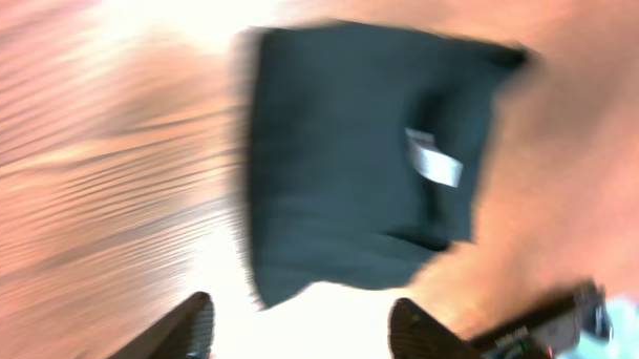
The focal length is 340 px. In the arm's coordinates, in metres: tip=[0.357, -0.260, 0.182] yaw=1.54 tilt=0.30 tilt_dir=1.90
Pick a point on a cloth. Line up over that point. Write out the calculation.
Cloth: pixel (353, 218)
Spot straight below the gripper: (237, 151)
Offset right in the image ≈ 0.083 m
Offset up in the image ≈ -0.048 m
Image right, in the arm's axes = (cos(yaw), sin(yaw)) = (cos(1.54), sin(1.54)) = (0.031, 1.000)
Image up, in the arm's axes = (-sin(yaw), cos(yaw)) = (-1.000, 0.031)
Move = offset right × image right + offset up × image up = 0.083 × (0.031, 1.000) + (-0.048) × (-1.000, 0.031) = (0.051, 0.082) m
New position = tip + move = (0.357, -0.260) + (0.051, 0.082) = (0.408, -0.178) m
Distance to move = √(0.051² + 0.082²) = 0.097 m
Lined up before moving (within 0.02 m)? 0.097 ≥ 0.02, so no
